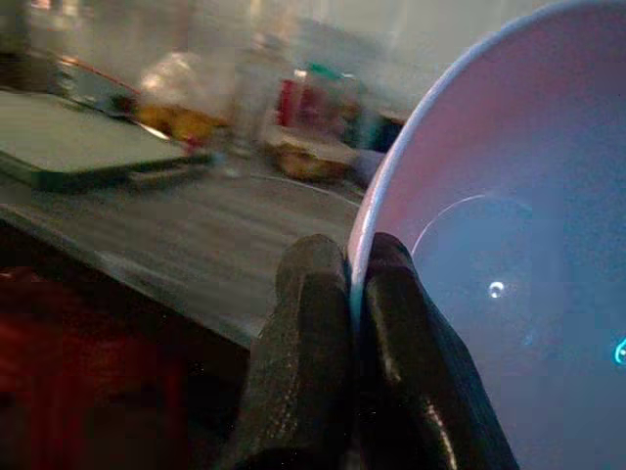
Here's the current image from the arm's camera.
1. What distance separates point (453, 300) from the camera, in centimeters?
Roughly 12.5 centimeters from the viewpoint.
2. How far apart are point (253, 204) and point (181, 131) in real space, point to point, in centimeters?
Around 24.8 centimeters, point to point.
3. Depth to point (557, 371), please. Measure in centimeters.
About 13.2 centimeters.
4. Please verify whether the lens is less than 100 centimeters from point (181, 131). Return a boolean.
true
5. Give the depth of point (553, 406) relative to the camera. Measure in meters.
Roughly 0.129 meters from the viewpoint.
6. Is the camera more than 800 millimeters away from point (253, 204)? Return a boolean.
false
